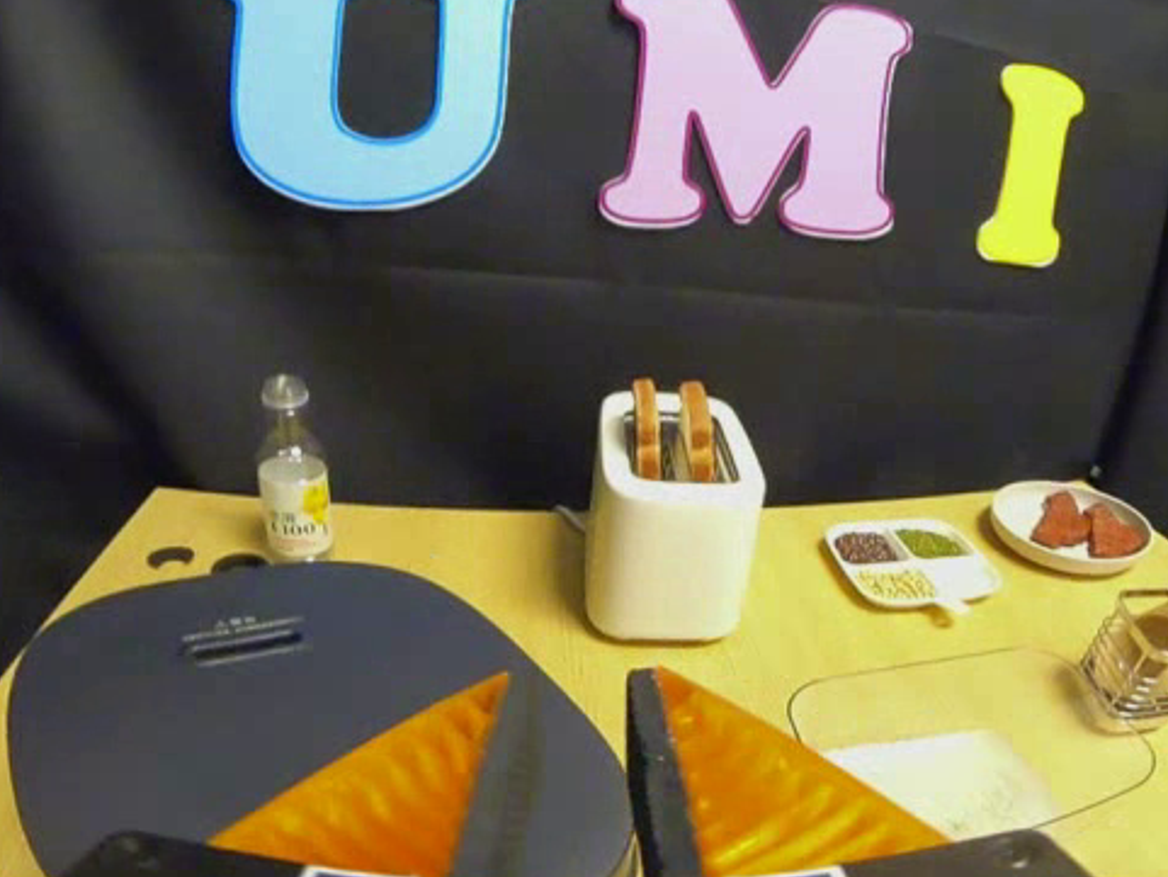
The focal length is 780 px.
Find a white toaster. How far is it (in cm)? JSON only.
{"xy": [666, 528], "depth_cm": 56.1}
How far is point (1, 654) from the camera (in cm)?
69.8
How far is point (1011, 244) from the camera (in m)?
0.91
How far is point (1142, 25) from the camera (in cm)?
87.7
